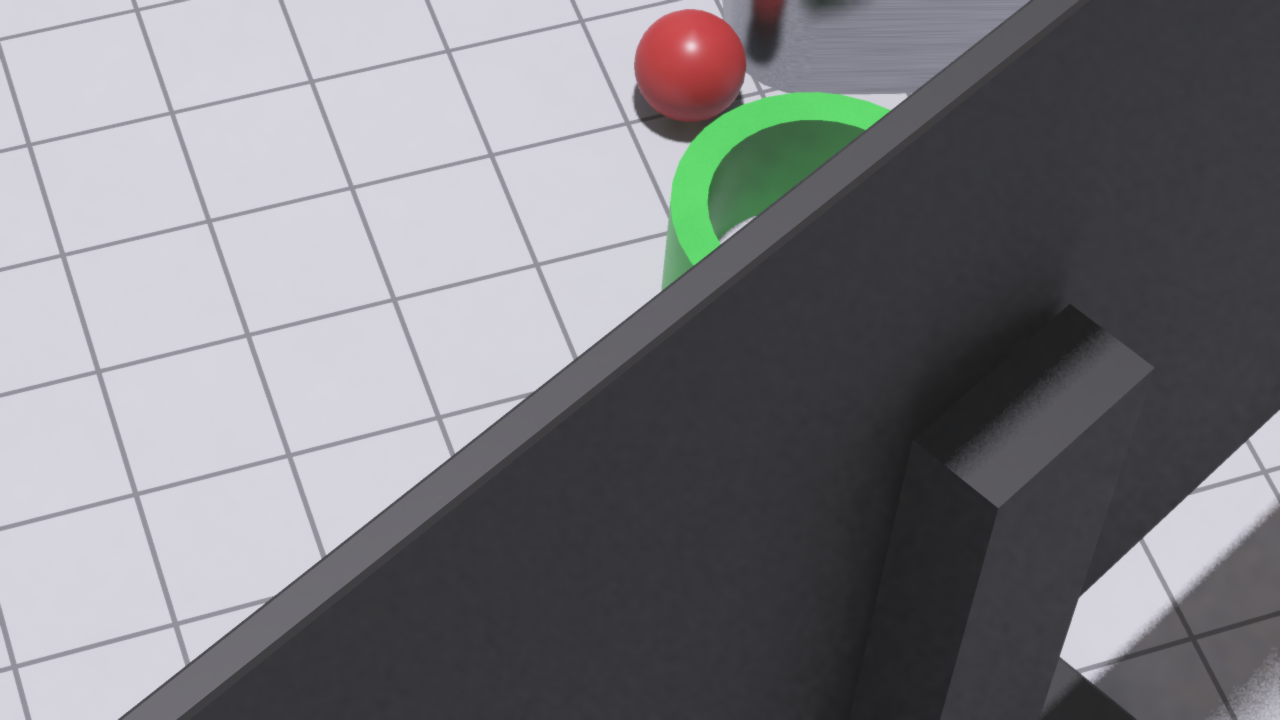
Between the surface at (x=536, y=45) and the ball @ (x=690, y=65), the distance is seven centimetres.
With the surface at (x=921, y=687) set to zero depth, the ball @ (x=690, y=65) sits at thirty-two centimetres.
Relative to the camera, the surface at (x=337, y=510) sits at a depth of ninety-nine centimetres.
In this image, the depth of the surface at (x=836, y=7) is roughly one hundred seven centimetres.
